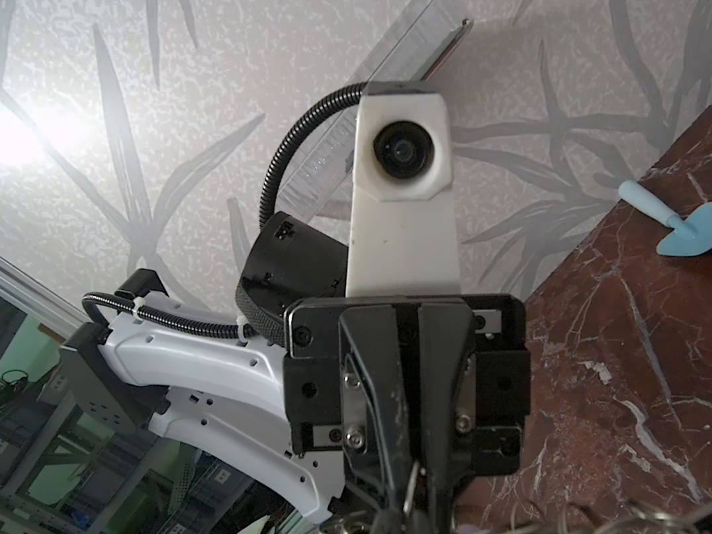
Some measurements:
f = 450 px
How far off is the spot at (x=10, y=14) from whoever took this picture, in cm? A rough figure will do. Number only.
66
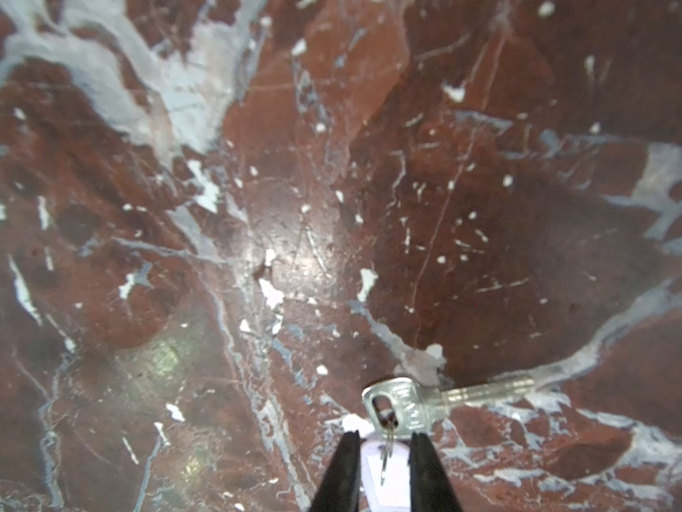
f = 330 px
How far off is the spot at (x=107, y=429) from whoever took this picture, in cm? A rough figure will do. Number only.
14
